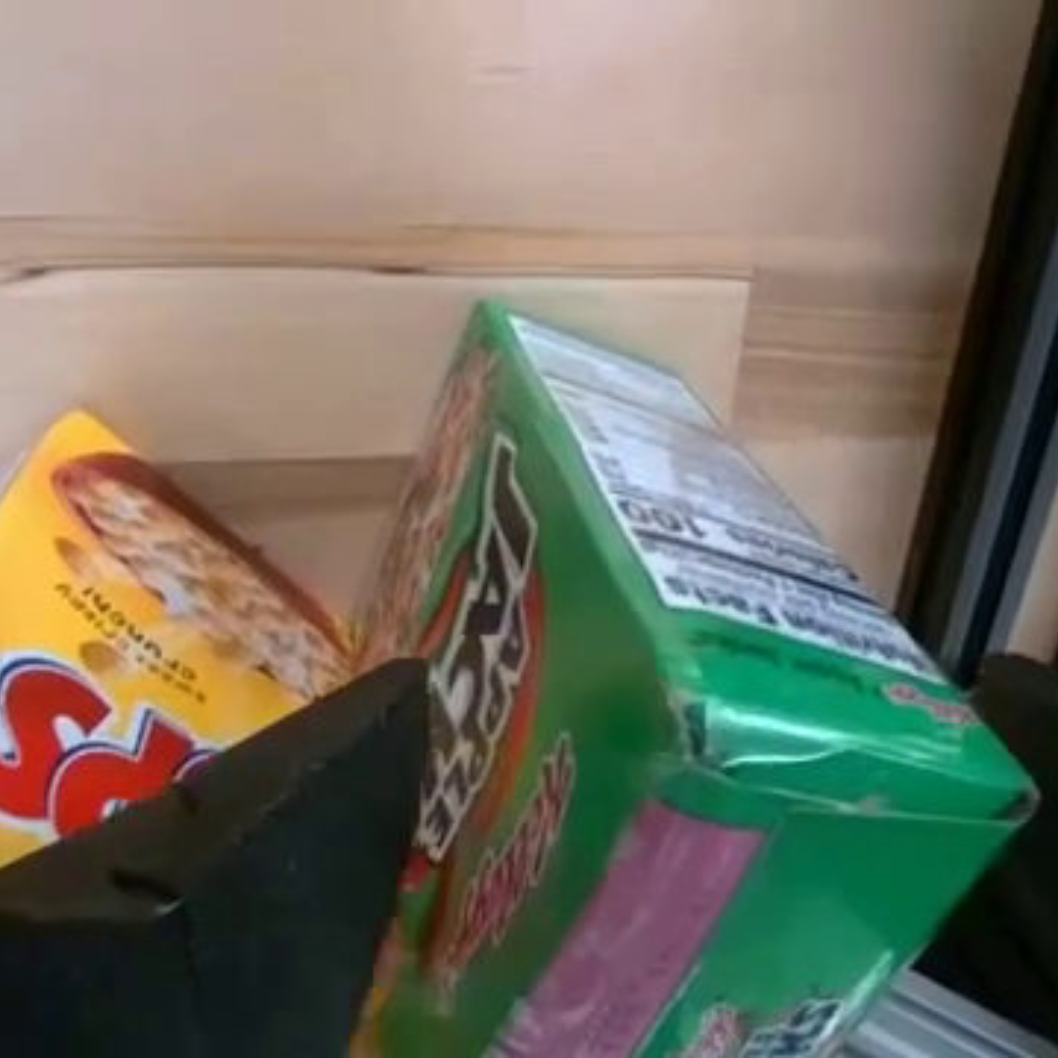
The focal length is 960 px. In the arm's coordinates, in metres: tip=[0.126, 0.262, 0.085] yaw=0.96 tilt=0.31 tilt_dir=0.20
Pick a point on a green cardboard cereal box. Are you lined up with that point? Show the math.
Green cardboard cereal box: pixel (721, 803)
Where the gripper would land: (719, 690)
Gap right in the picture ≈ -0.010 m
Gap up in the picture ≈ 0.015 m (as if seen from straight overhead; perspective puts the point's pixel below the landing spot)
Picture right, in the arm's axes = (cos(yaw), sin(yaw)) = (cos(0.96), sin(0.96)) = (0.574, 0.819)
Picture up, in the arm's axes = (-sin(yaw), cos(yaw)) = (-0.819, 0.574)
Move = gap right × picture right + gap up × picture up = -0.010 × (0.574, 0.819) + 0.015 × (-0.819, 0.574) = (-0.018, 0.000) m
New position = tip + move = (0.126, 0.262) + (-0.018, 0.000) = (0.108, 0.262) m
Distance to move = √((-0.018)² + 0.000²) = 0.018 m
Lined up (within 0.02 m)? 0.018 < 0.02, so yes
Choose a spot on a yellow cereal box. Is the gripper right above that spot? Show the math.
Yellow cereal box: pixel (83, 642)
Where the gripper would land: (719, 690)
Gap right in the picture ≈ -0.078 m
Gap up in the picture ≈ -0.007 m (as if seen from straight overhead; perspective puts the point's pixel above the landing spot)
Picture right, in the arm's axes = (cos(yaw), sin(yaw)) = (cos(0.96), sin(0.96)) = (0.574, 0.819)
Picture up, in the arm's axes = (-sin(yaw), cos(yaw)) = (-0.819, 0.574)
Move = gap right × picture right + gap up × picture up = -0.078 × (0.574, 0.819) + (-0.007) × (-0.819, 0.574) = (-0.039, -0.068) m
New position = tip + move = (0.126, 0.262) + (-0.039, -0.068) = (0.087, 0.194) m
Distance to move = √((-0.039)² + (-0.068)²) = 0.078 m
Lined up (within 0.02 m)? 0.078 ≥ 0.02, so no
